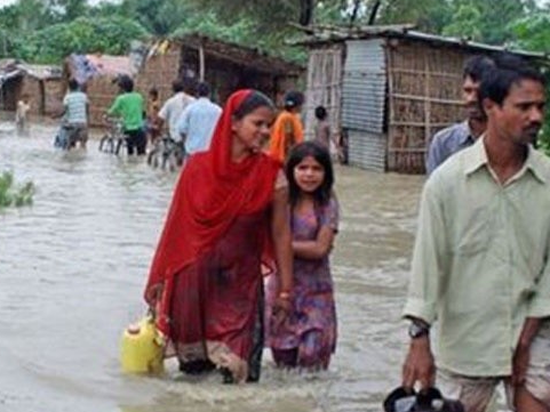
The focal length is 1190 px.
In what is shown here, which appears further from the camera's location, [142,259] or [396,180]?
[396,180]

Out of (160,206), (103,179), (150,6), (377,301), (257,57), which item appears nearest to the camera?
(377,301)

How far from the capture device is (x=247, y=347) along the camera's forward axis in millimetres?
5846

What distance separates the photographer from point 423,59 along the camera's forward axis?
20576mm

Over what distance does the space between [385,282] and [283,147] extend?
4104mm

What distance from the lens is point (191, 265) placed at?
5715 mm

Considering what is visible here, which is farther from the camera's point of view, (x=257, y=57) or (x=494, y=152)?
(x=257, y=57)

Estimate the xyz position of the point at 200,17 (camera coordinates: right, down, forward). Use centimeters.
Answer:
(-323, -812, 5188)

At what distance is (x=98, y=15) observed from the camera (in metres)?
64.3

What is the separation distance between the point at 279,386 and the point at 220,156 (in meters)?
1.21

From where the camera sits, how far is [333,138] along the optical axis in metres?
22.5

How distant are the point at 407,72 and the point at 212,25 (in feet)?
92.5

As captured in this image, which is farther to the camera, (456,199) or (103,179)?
(103,179)

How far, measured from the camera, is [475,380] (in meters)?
4.17

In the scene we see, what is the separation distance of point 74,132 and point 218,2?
11172 millimetres

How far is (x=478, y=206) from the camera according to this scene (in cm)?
412

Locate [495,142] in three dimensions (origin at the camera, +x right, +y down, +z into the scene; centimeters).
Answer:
(72, -21, 409)

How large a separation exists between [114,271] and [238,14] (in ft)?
84.6

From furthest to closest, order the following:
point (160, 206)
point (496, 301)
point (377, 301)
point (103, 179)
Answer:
1. point (103, 179)
2. point (160, 206)
3. point (377, 301)
4. point (496, 301)

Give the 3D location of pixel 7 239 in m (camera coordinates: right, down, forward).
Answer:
(-2.48, 0.30, 10.89)

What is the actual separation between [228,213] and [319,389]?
41.2 inches

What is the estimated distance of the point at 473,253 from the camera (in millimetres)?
4138

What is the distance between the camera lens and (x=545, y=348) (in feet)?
13.6
